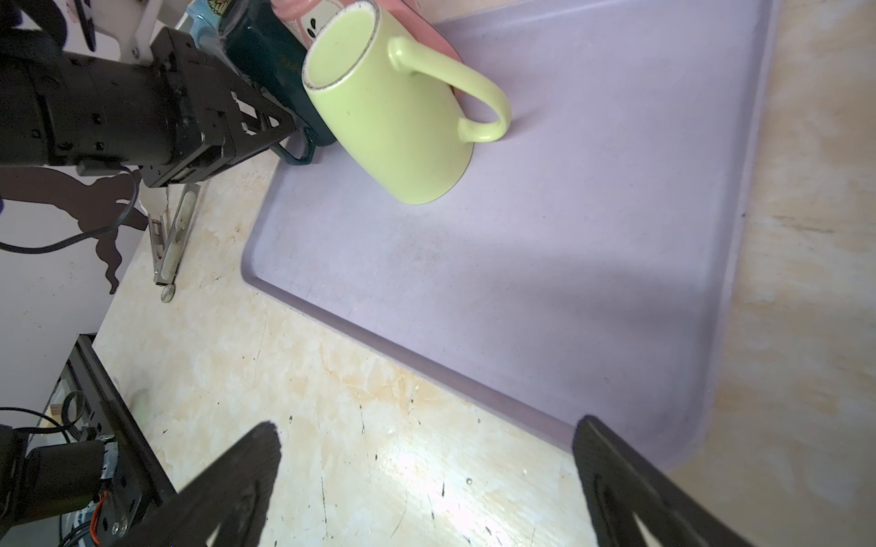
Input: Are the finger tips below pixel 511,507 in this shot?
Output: no
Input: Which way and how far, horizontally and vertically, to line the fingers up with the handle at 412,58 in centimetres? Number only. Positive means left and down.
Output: [+1.0, -10.6]
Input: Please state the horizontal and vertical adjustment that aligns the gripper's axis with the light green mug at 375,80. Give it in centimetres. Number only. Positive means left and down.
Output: [+3.0, -9.6]
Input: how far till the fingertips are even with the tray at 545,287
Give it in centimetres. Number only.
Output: 9.4
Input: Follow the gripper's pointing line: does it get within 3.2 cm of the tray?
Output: no
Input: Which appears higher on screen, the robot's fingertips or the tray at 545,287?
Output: the tray at 545,287
